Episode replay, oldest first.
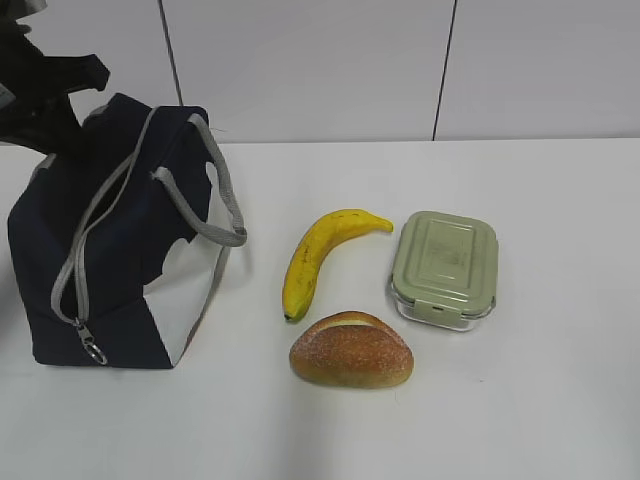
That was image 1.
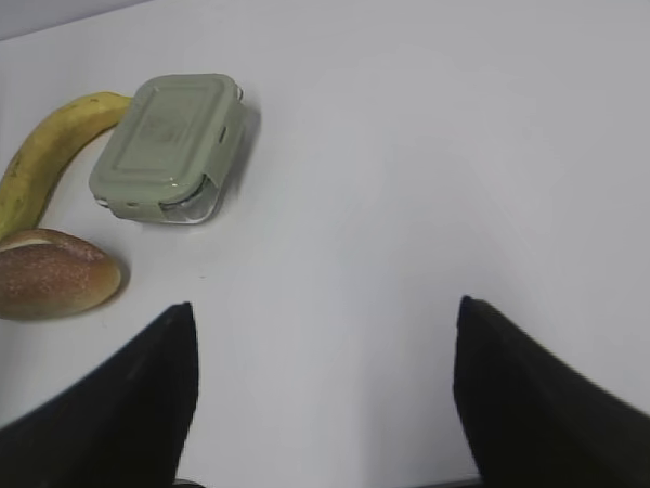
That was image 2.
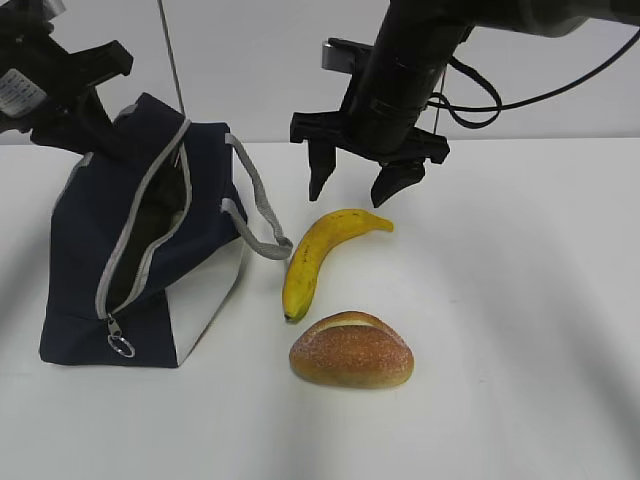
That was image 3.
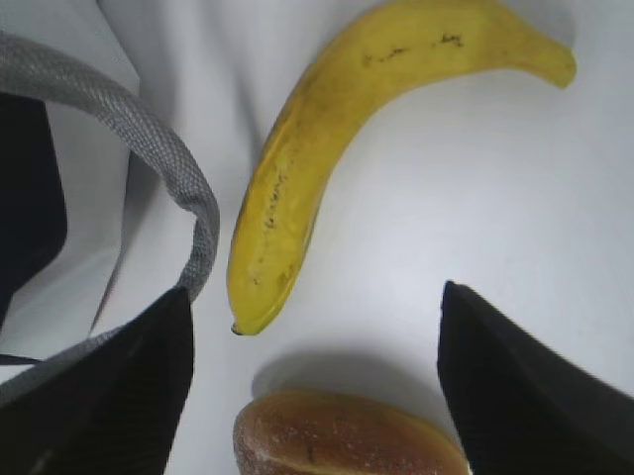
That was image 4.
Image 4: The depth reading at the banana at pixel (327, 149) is 208 mm.
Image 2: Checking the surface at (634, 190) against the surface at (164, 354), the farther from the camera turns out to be the surface at (634, 190).
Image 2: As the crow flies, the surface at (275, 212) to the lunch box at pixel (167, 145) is 99 mm.
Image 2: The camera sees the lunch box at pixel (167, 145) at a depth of 418 mm.
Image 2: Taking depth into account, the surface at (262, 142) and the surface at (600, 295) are 298 mm apart.
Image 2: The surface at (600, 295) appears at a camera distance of 346 mm.
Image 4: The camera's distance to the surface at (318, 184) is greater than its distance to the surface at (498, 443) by 129 mm.
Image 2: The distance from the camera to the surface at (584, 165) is 399 mm.
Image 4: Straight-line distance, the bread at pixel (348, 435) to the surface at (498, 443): 151 mm.
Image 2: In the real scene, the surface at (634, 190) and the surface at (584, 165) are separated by 38 mm, point to point.
